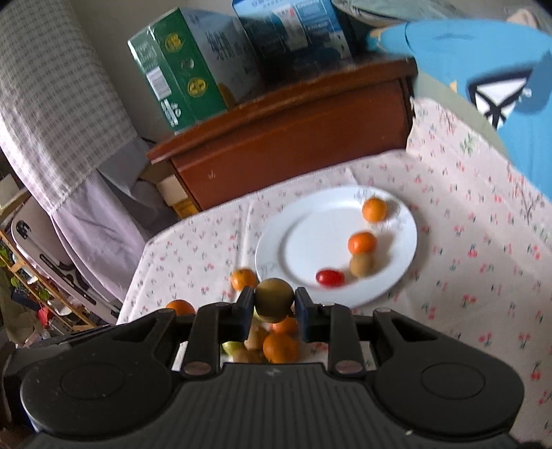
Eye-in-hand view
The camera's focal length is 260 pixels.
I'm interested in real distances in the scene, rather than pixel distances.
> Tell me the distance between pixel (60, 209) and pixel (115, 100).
Around 0.349 metres
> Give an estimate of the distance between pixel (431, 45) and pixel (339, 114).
Around 0.194 metres
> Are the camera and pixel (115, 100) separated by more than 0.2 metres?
Yes
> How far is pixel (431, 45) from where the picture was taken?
Around 0.221 metres
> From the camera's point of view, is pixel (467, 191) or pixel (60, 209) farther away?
Pixel (60, 209)
